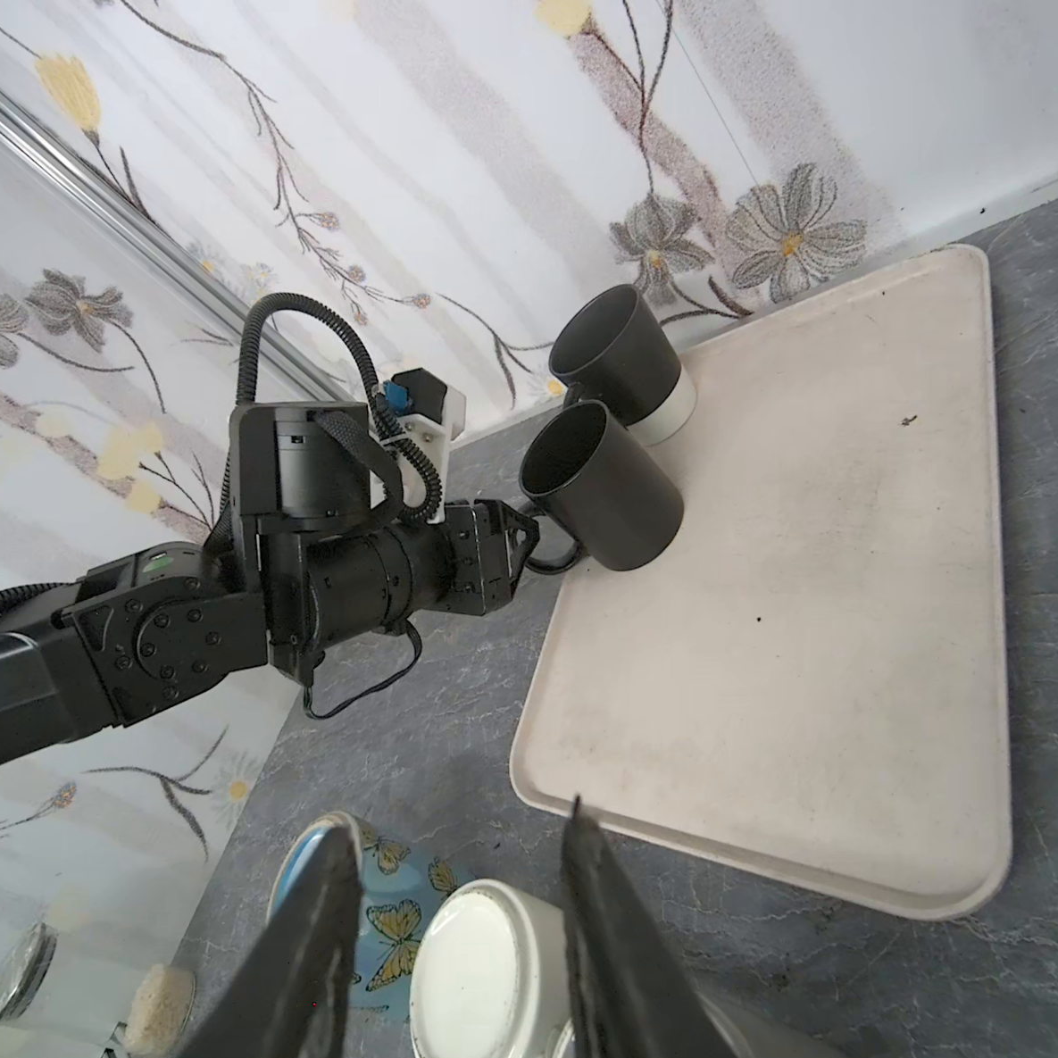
Going sideways from the left border of the picture to the black mug at pixel x=595, y=481, would the path cross the blue butterfly mug at pixel x=411, y=876's horizontal position? -> yes
Would you need to add to the beige tray at pixel x=768, y=708's x-coordinate to reach the centre's x? -> no
From this camera angle, which side of the black mug at pixel x=595, y=481 should you avoid searching to find the blue butterfly mug at pixel x=411, y=876: right or left? -> right
Of the right or left border of the picture, which does the beige tray at pixel x=768, y=708 sit away from? -> left
